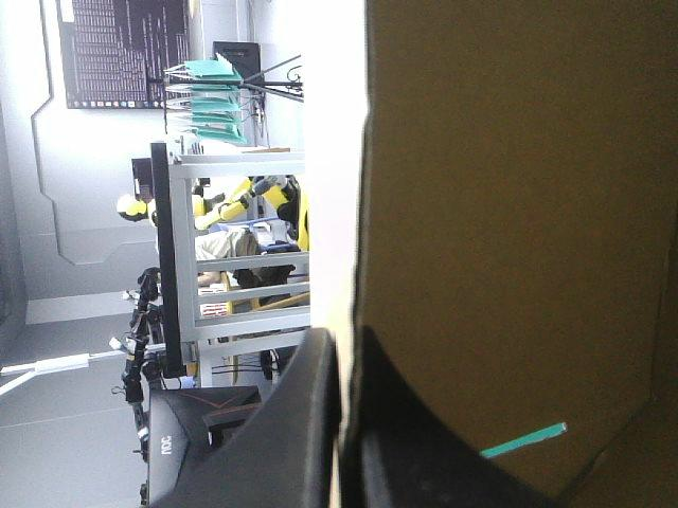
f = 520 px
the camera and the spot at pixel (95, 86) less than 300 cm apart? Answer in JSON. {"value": false}
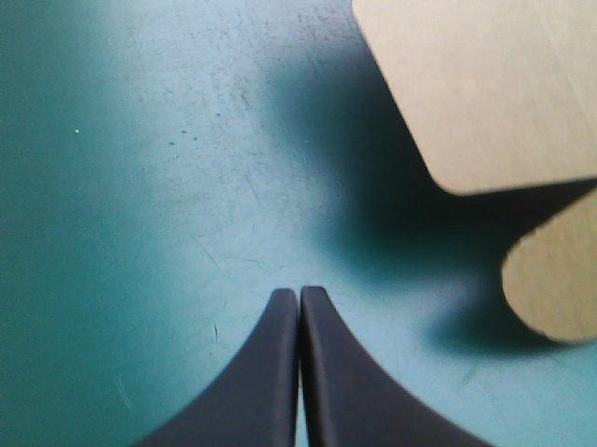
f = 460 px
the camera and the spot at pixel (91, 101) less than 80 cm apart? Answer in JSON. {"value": true}
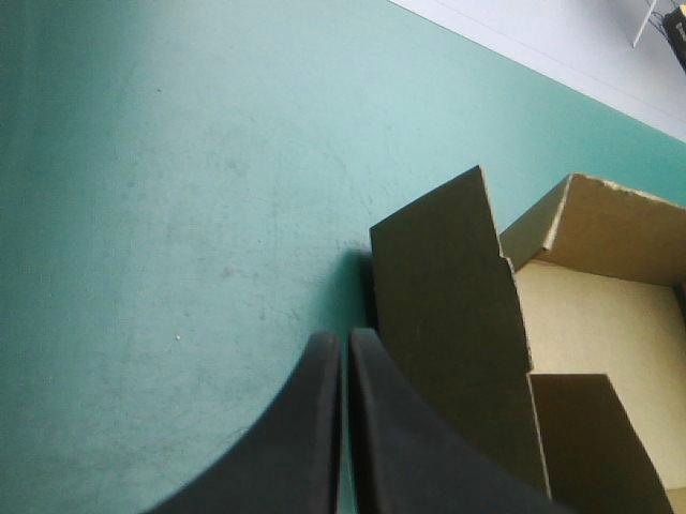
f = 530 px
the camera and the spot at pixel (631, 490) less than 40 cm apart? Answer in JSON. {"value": true}
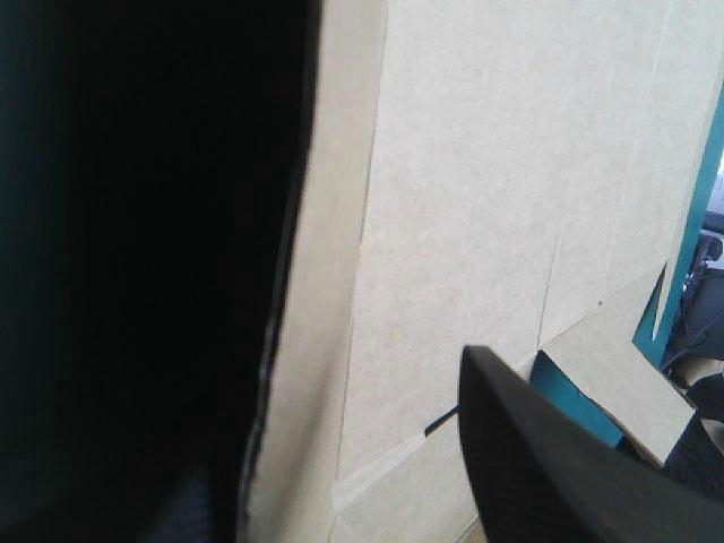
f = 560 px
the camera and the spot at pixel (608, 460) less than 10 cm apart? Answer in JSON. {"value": true}
